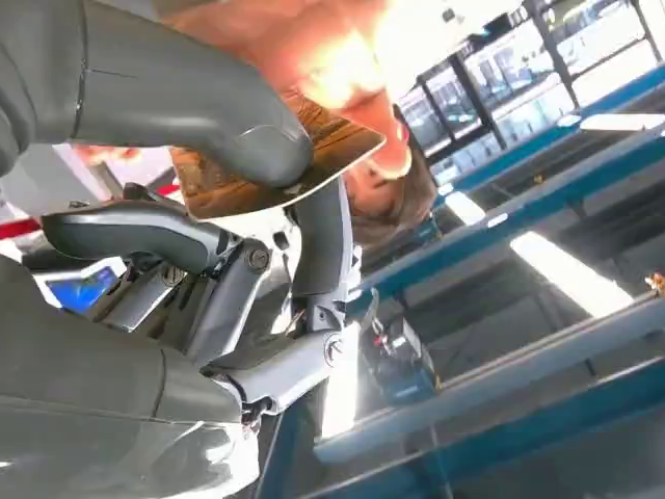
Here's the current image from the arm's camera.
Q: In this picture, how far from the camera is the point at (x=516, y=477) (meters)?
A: About 2.156 meters.
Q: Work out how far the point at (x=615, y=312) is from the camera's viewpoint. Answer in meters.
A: About 2.367 meters.
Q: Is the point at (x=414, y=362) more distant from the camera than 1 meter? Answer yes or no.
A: Yes.
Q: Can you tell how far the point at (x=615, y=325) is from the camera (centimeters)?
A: About 235.9 centimeters.
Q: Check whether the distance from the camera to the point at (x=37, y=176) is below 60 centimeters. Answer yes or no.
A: No.
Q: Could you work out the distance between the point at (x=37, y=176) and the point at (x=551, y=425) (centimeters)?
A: About 234.6 centimeters.
